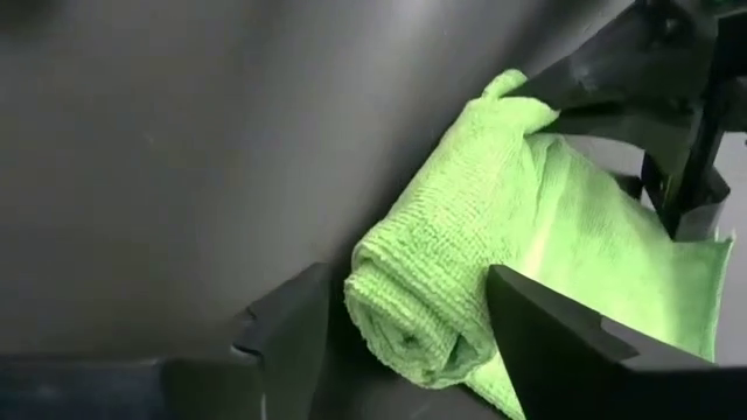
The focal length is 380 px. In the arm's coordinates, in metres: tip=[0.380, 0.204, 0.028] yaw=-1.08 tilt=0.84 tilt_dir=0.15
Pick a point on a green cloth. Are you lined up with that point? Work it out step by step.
Green cloth: at (491, 216)
Going straight down, the gripper lands at: (412, 275)
Error right in the picture ≈ 0.025 m
Error up in the picture ≈ 0.019 m
Picture right, in the arm's axes = (cos(yaw), sin(yaw)) = (cos(-1.08), sin(-1.08)) = (0.471, -0.882)
Picture up, in the arm's axes = (-sin(yaw), cos(yaw)) = (0.882, 0.471)
Move = error right × picture right + error up × picture up = 0.025 × (0.471, -0.882) + 0.019 × (0.882, 0.471) = (0.029, -0.013) m
Goal = tip + move = (0.380, 0.204) + (0.029, -0.013) = (0.409, 0.191) m
Distance to move = √(0.029² + (-0.013)²) = 0.032 m
Lined up (within 0.02 m)? 0.032 ≥ 0.02, so no
